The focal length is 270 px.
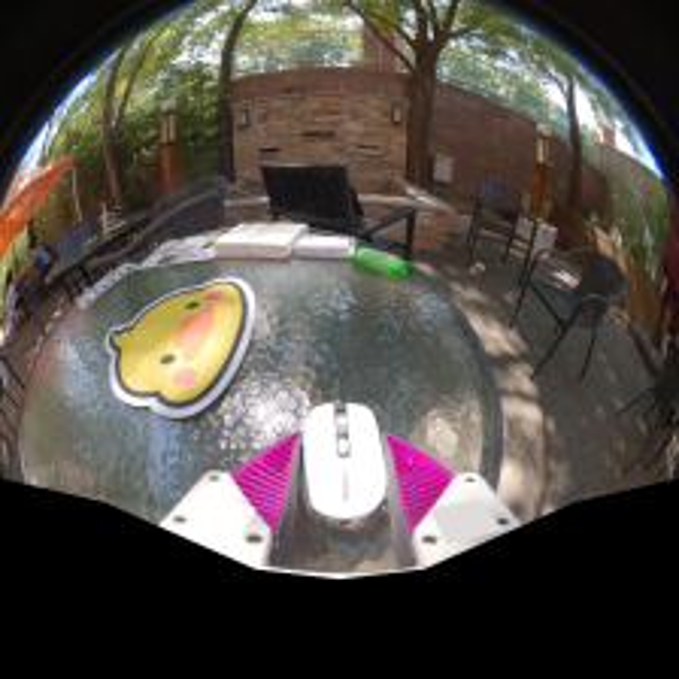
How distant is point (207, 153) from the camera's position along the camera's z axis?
2595 mm

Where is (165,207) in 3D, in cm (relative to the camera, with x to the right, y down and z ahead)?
(-138.6, -103.9, 155.9)

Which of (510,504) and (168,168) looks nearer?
(510,504)

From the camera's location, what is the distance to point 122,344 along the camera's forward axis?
0.875ft

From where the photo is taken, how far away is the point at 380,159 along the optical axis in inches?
127.89

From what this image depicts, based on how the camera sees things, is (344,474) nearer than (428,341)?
Yes

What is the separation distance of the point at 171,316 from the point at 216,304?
70 millimetres

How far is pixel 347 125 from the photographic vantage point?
9.450 feet

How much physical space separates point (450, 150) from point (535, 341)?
3.601 m

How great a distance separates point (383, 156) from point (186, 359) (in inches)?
161.75

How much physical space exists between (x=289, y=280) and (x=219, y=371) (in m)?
0.190

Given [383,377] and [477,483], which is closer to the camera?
[477,483]

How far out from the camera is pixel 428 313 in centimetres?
33.4

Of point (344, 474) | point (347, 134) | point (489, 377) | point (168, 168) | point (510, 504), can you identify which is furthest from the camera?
point (347, 134)

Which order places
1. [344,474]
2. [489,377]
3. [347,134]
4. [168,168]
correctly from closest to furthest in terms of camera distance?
[344,474]
[489,377]
[168,168]
[347,134]

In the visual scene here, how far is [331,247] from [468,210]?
357.6cm

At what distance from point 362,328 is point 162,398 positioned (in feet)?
0.763

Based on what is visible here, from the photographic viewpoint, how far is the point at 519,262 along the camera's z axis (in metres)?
2.451

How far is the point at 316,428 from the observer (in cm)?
13.7

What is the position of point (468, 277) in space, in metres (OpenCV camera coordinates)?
(1.083, -0.517, 2.013)

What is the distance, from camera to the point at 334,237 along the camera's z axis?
476mm

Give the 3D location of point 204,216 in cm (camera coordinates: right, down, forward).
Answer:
(-49.5, -44.6, 80.4)

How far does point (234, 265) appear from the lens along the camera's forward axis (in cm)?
42.5
